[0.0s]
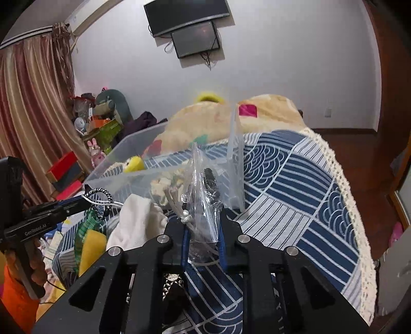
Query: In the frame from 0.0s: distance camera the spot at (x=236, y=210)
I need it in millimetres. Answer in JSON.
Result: {"answer_mm": 179}
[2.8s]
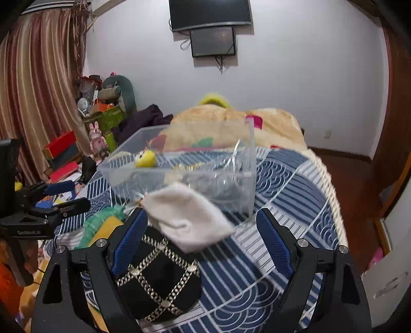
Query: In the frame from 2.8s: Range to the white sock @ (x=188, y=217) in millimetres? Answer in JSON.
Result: {"answer_mm": 161}
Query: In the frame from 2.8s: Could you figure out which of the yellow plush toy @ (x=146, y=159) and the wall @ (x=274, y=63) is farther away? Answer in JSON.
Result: {"answer": "wall"}
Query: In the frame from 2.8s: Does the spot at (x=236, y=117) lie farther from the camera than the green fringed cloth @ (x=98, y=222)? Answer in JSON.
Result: {"answer": true}
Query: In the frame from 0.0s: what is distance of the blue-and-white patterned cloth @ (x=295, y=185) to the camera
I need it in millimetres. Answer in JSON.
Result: {"answer_mm": 163}
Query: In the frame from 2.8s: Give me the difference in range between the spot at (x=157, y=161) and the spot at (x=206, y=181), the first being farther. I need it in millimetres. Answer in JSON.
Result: {"answer_mm": 175}
